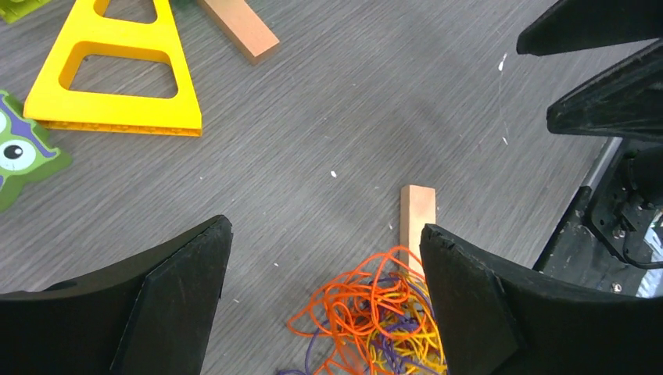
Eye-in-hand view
[request] Would telling the robot to swing its gripper rightward in the camera frame send it away from it or toward it, with respect to the small tan wooden block seen at (x=245, y=29)?
[1] toward it
[2] away from it
[reply] [2]
[request] If a hook dragged the green owl block seen at (x=30, y=160) horizontally until it lined up with the picture's centre, would it move right or left?
[1] left
[2] right
[reply] [2]
[request] If the photo were rotated a quarter turn clockwise, would the green owl block seen at (x=30, y=160) end up nearer the bottom or top?
[1] bottom
[2] top
[reply] [2]
